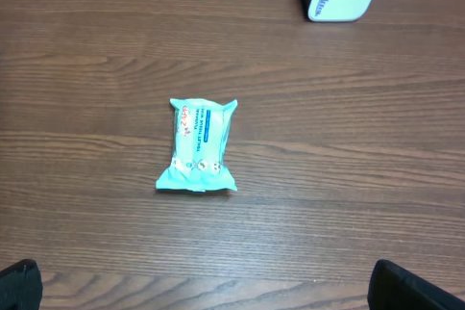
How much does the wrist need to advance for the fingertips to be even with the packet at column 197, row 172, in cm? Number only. 23
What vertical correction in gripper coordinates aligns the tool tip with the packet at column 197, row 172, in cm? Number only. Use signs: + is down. 8
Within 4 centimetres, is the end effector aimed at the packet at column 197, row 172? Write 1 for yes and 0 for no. 0
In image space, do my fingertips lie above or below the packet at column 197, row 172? below
